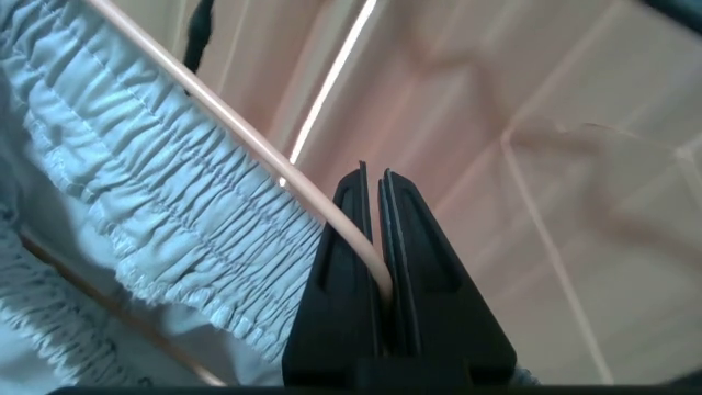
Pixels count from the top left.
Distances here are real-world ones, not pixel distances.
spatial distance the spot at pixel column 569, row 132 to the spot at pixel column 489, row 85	11.4 cm
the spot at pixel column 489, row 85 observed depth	45.5 cm
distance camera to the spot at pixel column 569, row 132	44.0 cm
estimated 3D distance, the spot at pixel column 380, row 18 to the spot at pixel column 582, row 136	30.1 cm
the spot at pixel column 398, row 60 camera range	49.6 cm
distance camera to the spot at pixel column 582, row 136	43.5 cm
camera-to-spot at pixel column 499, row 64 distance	43.9 cm
